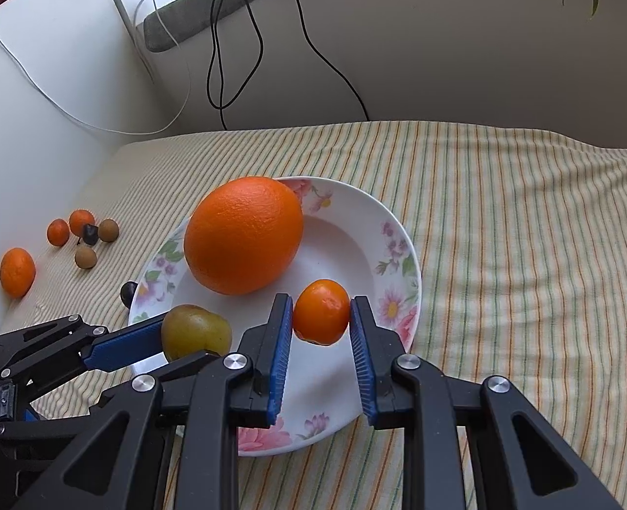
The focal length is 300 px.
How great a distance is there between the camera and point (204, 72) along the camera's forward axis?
42.2 centimetres

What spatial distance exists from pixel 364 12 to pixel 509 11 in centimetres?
18.8

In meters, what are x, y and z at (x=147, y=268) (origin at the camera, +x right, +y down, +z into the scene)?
(-0.117, 0.012, 0.191)

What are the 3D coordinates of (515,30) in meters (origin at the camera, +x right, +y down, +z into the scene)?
(0.249, -0.266, 0.227)

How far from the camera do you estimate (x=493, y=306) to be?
14.9cm

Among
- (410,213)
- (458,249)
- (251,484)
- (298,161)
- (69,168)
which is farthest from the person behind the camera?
(69,168)

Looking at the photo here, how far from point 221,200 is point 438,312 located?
5.31 inches

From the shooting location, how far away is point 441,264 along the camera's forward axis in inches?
6.90

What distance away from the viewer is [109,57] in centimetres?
37.4

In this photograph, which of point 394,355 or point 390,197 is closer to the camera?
point 394,355

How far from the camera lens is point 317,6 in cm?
29.1

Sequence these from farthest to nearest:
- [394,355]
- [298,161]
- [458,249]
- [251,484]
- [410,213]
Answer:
[298,161], [410,213], [458,249], [251,484], [394,355]

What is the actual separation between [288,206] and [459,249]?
0.362ft

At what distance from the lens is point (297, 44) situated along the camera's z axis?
13.56 inches

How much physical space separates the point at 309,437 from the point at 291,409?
0.02 m

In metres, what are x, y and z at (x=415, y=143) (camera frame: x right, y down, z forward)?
(0.091, -0.098, 0.244)

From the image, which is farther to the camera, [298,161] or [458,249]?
[298,161]

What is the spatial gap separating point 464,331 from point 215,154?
30.3 centimetres

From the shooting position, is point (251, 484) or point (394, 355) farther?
point (251, 484)

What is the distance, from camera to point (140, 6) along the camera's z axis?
0.37 meters

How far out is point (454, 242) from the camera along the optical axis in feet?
0.59

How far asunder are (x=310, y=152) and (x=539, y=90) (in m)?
0.33

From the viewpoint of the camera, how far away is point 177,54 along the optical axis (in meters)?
0.41
